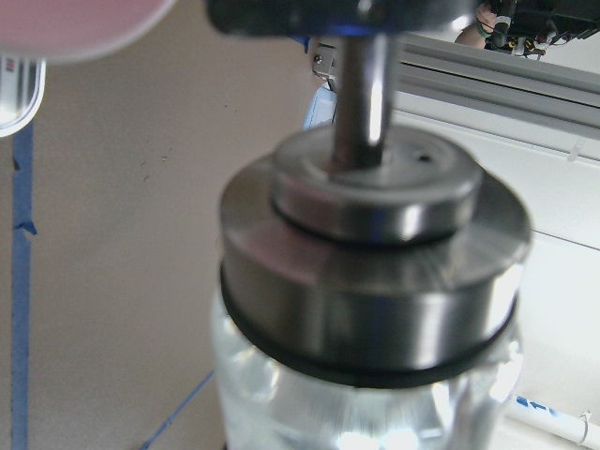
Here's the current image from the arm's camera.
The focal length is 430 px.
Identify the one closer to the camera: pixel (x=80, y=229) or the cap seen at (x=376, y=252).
the cap seen at (x=376, y=252)
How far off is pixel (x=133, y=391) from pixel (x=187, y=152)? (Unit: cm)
approx. 20 centimetres
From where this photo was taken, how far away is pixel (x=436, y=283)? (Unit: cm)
approx. 21 centimetres
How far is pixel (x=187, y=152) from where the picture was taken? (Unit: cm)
approx. 32 centimetres
